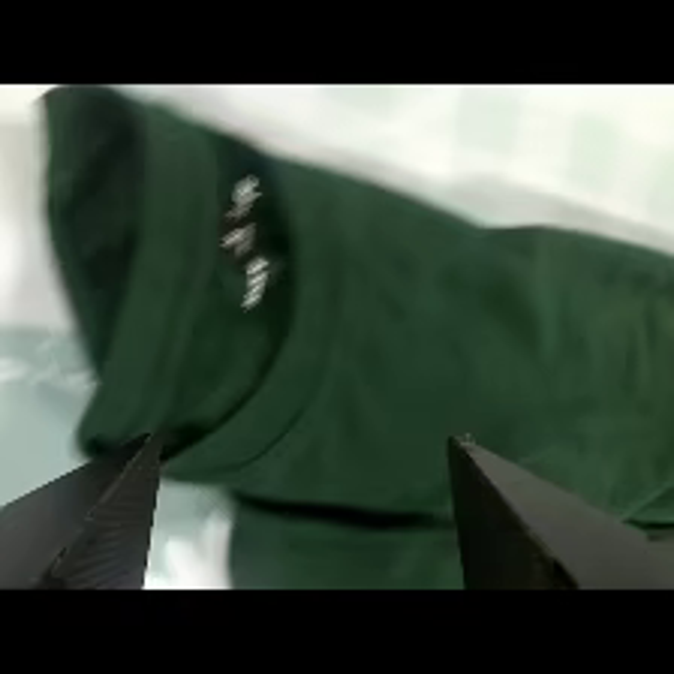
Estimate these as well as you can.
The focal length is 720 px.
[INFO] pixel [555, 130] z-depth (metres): 0.389
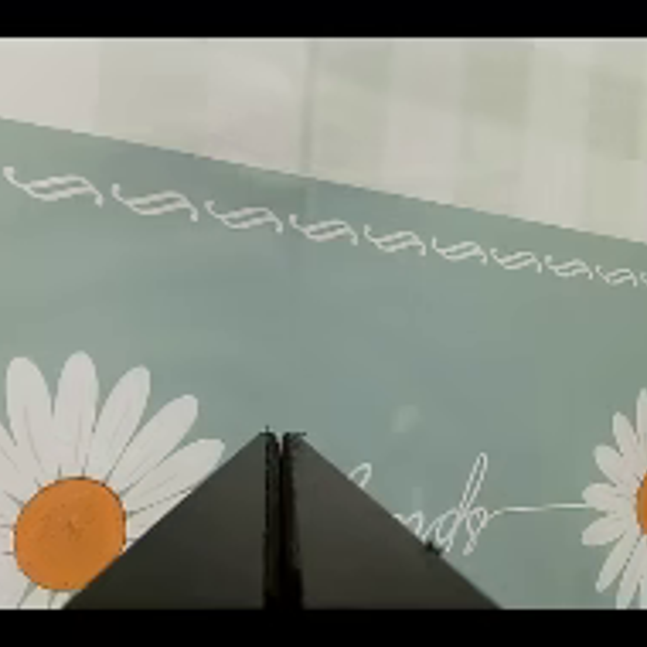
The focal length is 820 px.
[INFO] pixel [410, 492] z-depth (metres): 0.346
